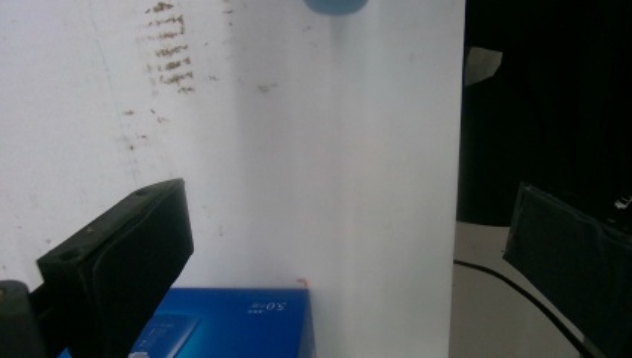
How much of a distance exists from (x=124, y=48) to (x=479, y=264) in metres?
1.088

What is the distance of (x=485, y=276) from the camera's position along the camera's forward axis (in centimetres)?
104.2

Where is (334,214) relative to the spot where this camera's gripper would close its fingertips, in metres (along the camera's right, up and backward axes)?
(0.007, -0.025, -0.188)

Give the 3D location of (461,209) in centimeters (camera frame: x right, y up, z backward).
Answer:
(19.3, -4.0, -43.0)

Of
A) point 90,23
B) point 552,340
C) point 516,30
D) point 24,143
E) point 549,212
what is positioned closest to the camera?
point 549,212

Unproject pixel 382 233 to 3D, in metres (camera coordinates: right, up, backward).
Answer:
(0.061, -0.050, -0.303)

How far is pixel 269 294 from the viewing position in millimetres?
318

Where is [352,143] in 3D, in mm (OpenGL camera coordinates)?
(31, 31, -281)

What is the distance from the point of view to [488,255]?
3.334 ft

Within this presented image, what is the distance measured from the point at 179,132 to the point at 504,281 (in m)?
1.110

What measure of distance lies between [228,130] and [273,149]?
0.043 m

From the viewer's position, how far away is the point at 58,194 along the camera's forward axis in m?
0.319

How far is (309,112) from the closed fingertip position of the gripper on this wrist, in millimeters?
176

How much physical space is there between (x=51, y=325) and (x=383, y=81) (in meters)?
0.256

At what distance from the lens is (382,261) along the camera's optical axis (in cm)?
31.1

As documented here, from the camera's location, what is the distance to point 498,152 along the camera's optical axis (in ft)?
1.275

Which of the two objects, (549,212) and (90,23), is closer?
(549,212)

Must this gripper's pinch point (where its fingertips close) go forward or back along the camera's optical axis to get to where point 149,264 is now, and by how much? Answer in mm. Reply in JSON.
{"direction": "back", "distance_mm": 41}

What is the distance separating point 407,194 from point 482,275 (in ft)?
3.036

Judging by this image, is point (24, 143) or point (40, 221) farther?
point (40, 221)

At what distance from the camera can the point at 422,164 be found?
28.2 cm

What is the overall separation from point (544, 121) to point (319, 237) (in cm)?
28.6

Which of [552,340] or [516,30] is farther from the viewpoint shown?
[552,340]

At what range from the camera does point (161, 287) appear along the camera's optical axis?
7.7 cm

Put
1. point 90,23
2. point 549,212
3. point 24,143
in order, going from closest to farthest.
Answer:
1. point 549,212
2. point 90,23
3. point 24,143

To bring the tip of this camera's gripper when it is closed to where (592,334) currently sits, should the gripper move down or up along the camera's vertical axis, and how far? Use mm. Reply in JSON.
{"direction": "down", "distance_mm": 26}

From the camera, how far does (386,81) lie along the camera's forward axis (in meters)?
0.265
